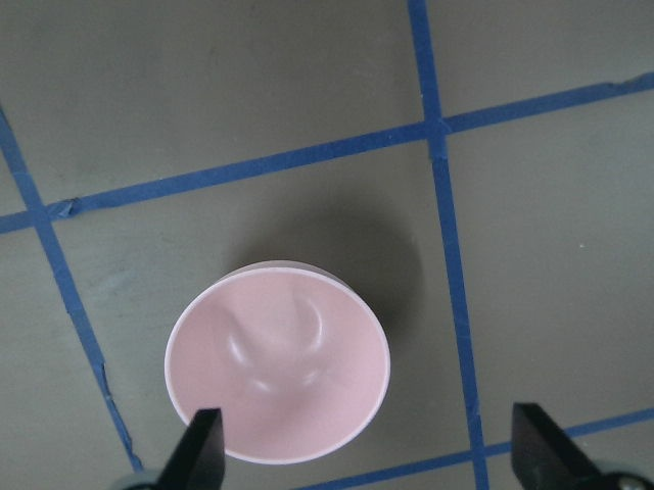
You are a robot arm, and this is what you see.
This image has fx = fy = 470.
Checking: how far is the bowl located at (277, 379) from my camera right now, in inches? Somewhere near 12.1 in.
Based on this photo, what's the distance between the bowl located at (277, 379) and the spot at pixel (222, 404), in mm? About 39 mm.
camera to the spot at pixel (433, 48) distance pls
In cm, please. It's about 26.0 cm away.
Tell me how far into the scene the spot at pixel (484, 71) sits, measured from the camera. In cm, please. Close to 26.6 cm.
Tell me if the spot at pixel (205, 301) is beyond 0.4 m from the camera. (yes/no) no
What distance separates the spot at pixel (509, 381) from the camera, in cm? 32.9 cm.
